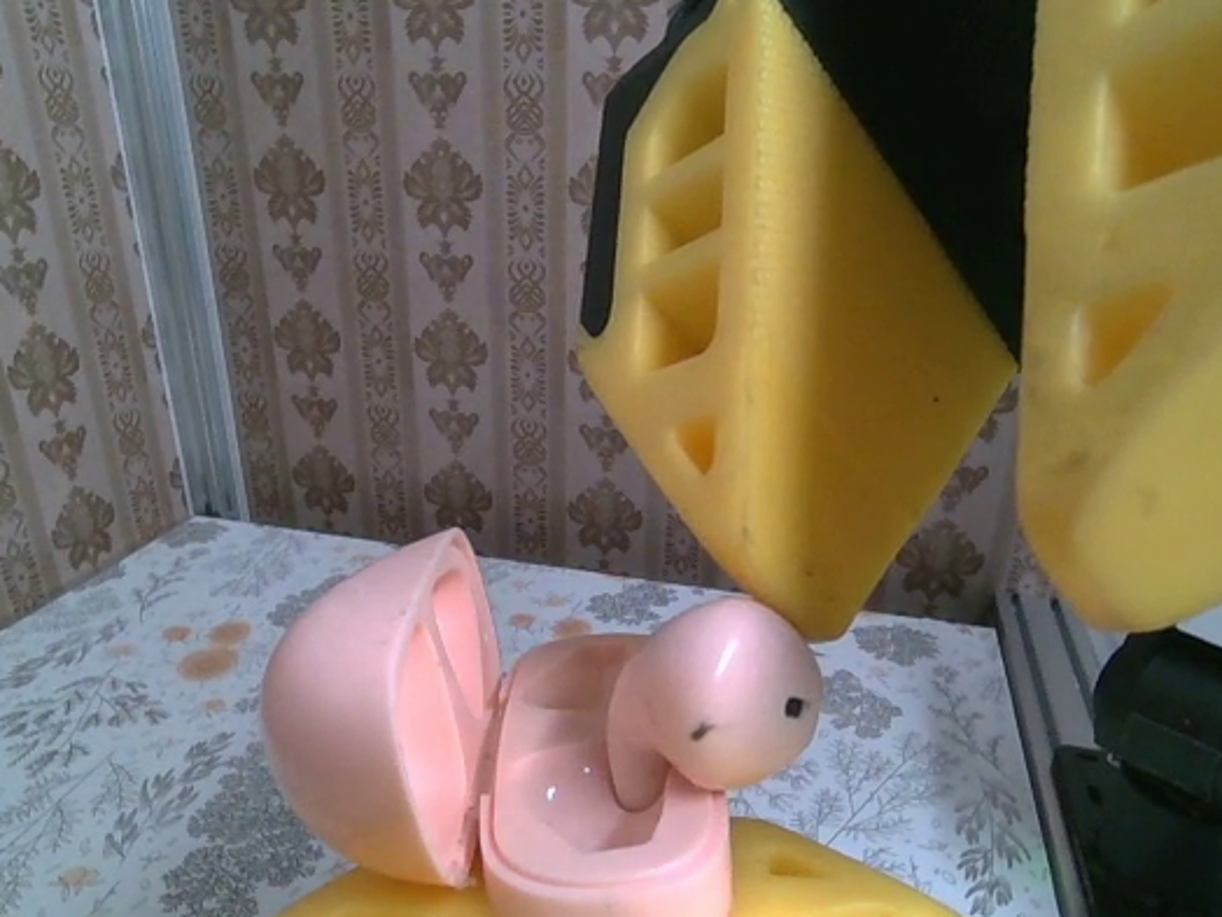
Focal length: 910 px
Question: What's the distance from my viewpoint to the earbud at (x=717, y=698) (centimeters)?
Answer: 7.5 centimeters

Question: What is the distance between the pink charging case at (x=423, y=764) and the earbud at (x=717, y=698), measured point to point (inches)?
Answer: 1.0 inches

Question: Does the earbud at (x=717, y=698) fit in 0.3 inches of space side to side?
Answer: no

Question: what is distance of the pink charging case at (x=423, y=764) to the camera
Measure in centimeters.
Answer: 6.8 centimeters

